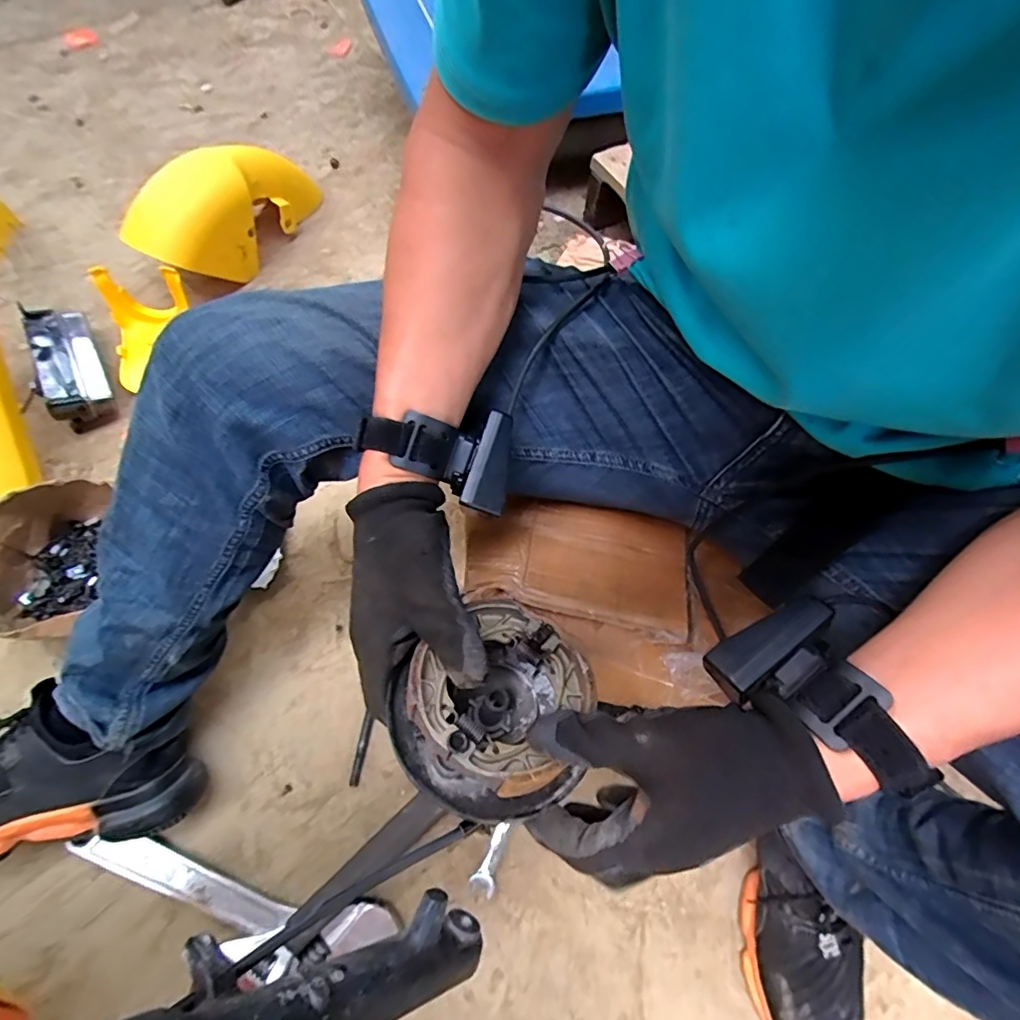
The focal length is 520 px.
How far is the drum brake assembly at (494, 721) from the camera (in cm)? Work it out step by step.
Endpoints: (494, 598), (494, 824)
Real span ≈ 13.4 cm
Span in the image = 824 − 598 = 226 px
Distance from the camera = focal length × real span ÷ span in the image = 520 × 13.4 ÷ 226 = 30.8 cm
